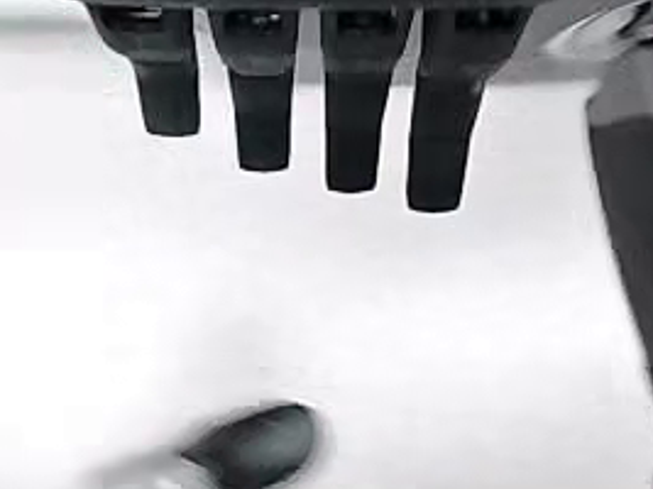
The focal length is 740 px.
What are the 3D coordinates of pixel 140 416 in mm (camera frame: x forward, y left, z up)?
(558, 141, -130)

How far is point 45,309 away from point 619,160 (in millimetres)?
546

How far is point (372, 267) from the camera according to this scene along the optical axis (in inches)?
24.19

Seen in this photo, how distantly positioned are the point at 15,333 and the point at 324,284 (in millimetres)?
242

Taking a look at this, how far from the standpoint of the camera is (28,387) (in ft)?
1.802

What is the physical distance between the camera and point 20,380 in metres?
0.550

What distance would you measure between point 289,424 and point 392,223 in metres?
0.186

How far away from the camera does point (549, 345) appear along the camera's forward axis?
624 millimetres

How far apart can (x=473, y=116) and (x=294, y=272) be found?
1.464ft

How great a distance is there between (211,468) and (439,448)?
7.08 inches

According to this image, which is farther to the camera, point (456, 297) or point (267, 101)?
point (456, 297)

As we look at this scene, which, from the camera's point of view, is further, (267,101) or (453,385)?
(453,385)

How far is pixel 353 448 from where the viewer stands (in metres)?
0.580

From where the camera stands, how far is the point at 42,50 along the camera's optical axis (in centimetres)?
60.0

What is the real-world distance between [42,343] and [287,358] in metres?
0.188

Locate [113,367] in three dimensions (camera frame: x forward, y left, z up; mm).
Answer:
(563, 163, -94)

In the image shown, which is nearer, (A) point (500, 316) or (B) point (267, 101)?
(B) point (267, 101)

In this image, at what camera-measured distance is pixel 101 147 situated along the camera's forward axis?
59.5 cm

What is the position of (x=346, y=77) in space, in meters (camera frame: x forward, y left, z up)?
(0.145, -0.004, 0.033)

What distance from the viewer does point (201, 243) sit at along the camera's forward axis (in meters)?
0.594

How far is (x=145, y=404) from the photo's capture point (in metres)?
0.561
